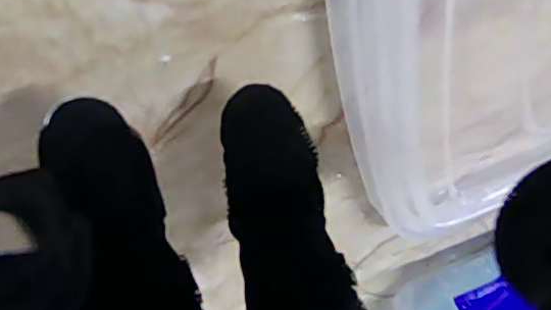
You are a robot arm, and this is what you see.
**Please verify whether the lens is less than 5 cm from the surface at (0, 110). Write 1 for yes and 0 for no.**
0

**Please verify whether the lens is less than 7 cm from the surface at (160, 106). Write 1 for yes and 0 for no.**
0

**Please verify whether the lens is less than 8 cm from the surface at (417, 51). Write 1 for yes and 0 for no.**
0

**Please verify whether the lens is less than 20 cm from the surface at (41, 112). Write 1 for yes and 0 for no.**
1

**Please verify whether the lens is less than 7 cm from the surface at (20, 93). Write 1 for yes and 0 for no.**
0

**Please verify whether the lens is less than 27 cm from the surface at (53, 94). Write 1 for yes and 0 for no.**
1

